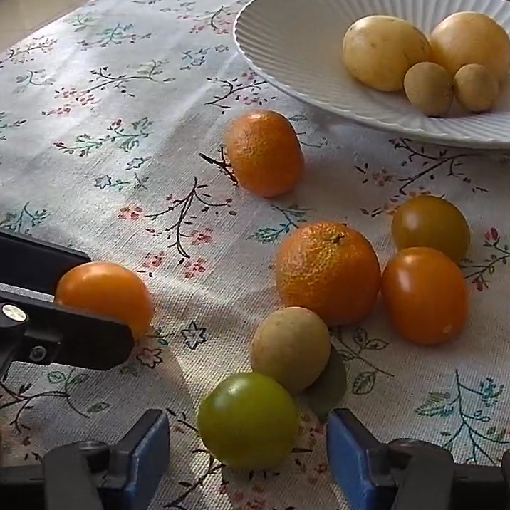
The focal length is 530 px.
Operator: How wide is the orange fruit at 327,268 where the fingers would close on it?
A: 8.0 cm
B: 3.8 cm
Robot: B
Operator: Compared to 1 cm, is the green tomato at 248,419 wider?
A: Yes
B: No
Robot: A
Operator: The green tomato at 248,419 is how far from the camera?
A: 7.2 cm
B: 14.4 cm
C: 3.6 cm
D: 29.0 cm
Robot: B
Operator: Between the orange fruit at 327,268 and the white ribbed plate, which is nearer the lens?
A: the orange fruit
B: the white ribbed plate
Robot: A
